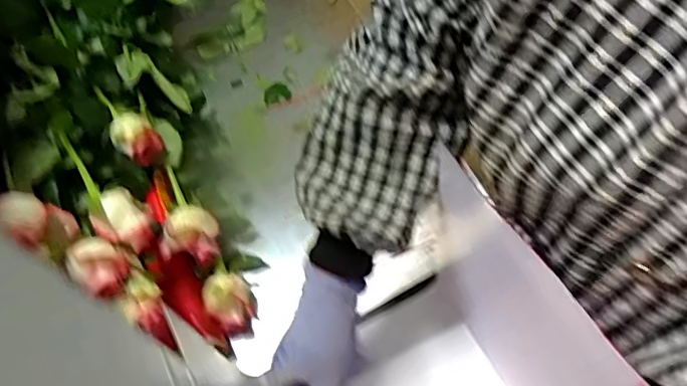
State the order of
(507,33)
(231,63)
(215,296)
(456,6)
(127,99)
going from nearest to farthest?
(507,33), (456,6), (215,296), (127,99), (231,63)

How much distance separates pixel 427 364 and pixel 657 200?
1.008 feet

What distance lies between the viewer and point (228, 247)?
2.041 feet

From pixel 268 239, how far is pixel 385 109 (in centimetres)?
29.3

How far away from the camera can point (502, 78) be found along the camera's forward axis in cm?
25.4

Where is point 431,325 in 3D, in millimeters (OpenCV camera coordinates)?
(81, 121, 533)

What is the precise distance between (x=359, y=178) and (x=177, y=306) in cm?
25.2

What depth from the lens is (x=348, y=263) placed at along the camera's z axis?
1.384ft

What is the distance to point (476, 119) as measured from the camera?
0.270 meters

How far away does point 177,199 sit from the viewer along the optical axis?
0.658m

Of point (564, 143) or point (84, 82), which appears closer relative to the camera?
point (564, 143)

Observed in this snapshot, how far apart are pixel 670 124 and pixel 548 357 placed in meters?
0.296

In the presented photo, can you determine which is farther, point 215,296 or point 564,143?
point 215,296

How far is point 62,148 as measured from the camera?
558 mm

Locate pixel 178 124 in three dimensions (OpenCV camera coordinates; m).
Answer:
(-0.202, -0.084, 0.711)

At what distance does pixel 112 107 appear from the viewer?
623 millimetres

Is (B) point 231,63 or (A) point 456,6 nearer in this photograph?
(A) point 456,6

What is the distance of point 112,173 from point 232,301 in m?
0.190

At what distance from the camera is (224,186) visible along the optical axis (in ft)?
2.140

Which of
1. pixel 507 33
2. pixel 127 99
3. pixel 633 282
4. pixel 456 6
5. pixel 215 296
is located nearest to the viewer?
pixel 507 33

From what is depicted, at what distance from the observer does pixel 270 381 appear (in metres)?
0.444

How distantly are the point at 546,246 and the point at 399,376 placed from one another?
218mm

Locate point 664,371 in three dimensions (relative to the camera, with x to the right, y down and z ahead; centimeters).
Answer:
(14.0, 7.8, 25.4)
